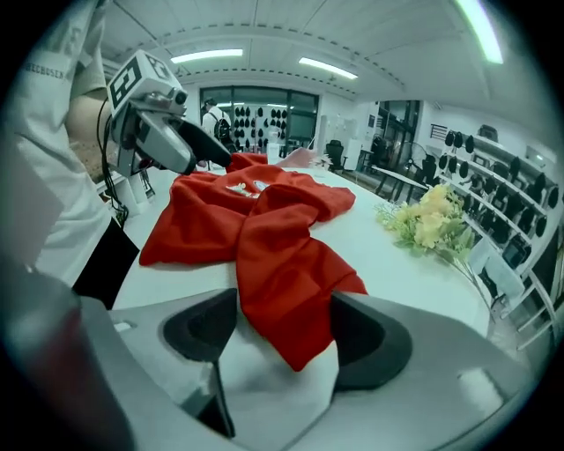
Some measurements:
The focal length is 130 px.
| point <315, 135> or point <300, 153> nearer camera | Point <300, 153> |
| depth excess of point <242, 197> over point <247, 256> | 0.089 meters |
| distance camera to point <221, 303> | 0.068 meters |
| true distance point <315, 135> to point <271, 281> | 4.705 meters |
